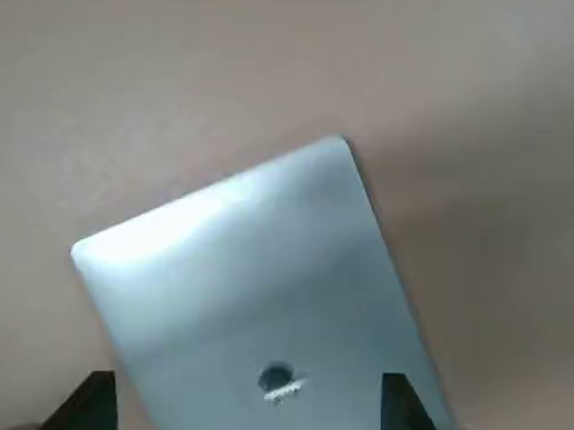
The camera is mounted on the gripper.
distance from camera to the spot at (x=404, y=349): 33.5cm
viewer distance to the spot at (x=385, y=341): 33.4cm
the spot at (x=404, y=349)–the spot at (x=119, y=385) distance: 21.7cm
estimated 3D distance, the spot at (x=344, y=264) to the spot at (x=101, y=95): 20.8cm
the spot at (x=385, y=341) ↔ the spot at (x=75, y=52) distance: 30.1cm
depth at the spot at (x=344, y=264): 32.8cm
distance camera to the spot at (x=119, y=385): 33.3cm
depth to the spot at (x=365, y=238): 32.7cm
